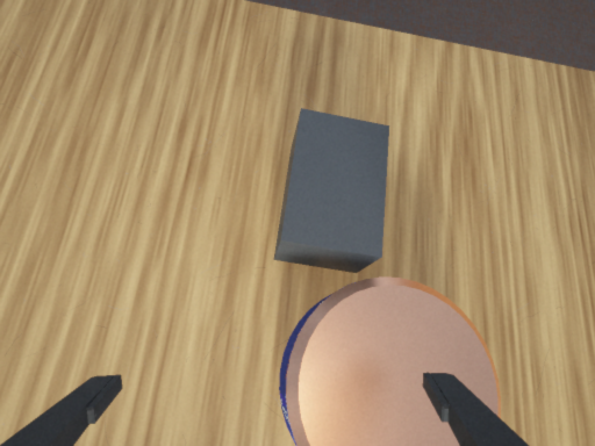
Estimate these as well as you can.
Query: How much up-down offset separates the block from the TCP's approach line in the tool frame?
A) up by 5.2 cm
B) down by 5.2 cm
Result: A) up by 5.2 cm
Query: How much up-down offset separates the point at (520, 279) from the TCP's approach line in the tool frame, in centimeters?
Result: Up by 0.3 cm.
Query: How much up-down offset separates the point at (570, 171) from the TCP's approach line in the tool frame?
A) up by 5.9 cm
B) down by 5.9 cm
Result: A) up by 5.9 cm
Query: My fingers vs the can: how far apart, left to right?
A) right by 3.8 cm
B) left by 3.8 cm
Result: A) right by 3.8 cm
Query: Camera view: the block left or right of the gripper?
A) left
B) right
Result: B) right
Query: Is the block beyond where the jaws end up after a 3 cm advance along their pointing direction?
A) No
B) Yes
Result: B) Yes
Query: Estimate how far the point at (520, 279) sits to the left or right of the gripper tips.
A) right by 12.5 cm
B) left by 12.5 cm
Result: A) right by 12.5 cm
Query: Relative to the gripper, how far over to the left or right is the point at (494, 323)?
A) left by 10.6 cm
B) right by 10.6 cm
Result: B) right by 10.6 cm
